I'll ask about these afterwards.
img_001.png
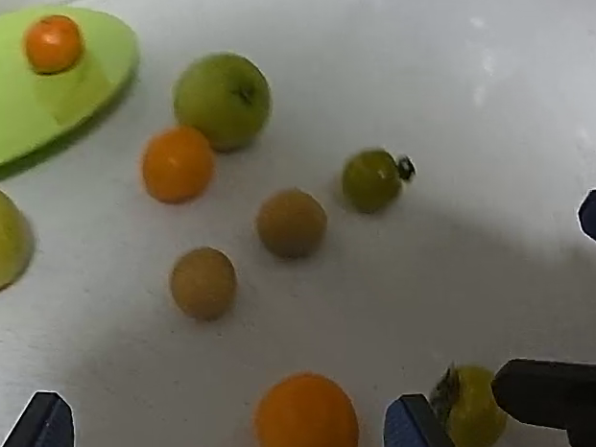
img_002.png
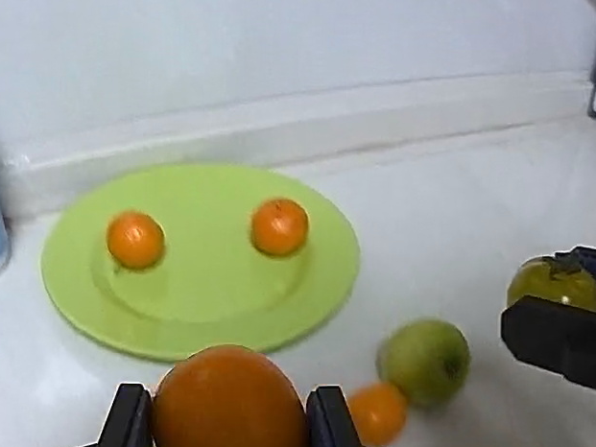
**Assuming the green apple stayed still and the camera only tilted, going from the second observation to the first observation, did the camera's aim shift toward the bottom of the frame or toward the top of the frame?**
toward the bottom of the frame

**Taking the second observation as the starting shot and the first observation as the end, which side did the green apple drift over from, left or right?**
right

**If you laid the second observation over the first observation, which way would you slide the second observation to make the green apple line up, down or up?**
up

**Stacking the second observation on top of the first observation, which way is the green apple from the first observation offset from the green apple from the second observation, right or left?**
left

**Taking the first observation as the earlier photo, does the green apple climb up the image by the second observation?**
no

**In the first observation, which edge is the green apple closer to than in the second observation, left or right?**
left

